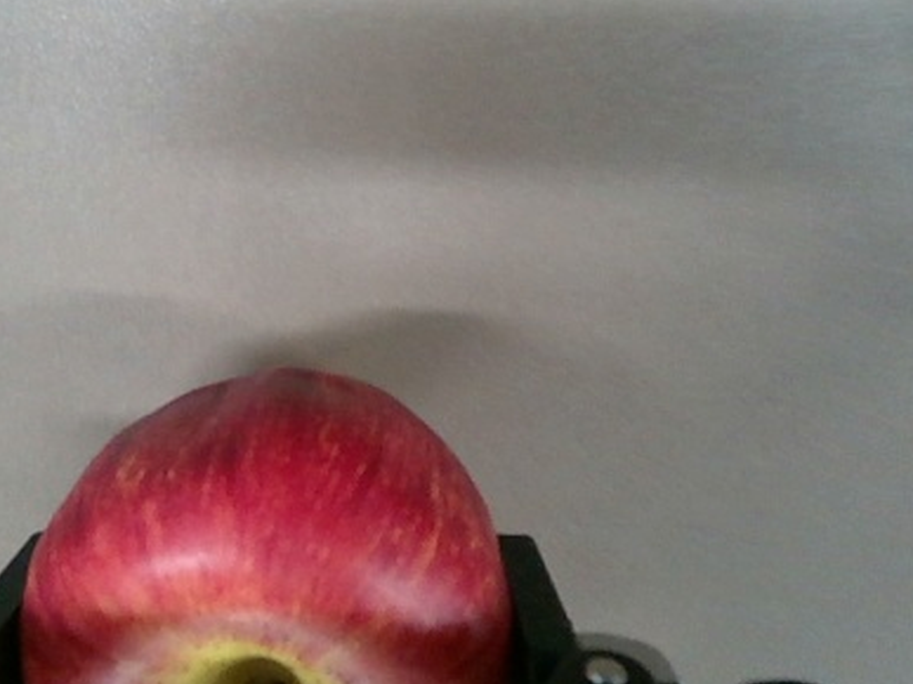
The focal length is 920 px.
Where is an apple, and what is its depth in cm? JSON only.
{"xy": [265, 609], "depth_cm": 11.2}
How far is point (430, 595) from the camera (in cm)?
11.5
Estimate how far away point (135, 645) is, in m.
0.115
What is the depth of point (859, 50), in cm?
17.0
